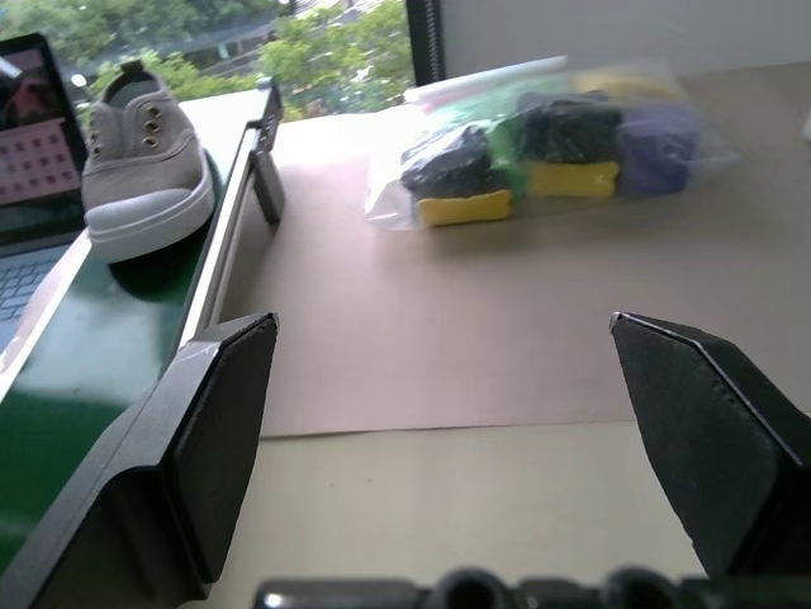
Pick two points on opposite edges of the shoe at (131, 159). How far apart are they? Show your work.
True size ≈ 7.3 cm
Edge pixels: (82, 173), (198, 141)
Size in pixels = √((198 − 82)² + (173 − 141)²) = 120 px
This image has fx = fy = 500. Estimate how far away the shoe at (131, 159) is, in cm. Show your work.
Depth = focal length × true size / size in pixels = 500 × 7.3 / 120 = 30.4 cm
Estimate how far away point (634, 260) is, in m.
0.332
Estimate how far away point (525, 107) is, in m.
0.355
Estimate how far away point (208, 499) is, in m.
0.068
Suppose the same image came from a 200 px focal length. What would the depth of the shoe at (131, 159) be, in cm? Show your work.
Depth = focal length × true size / size in pixels = 200 × 7.3 / 120 = 12.2 cm
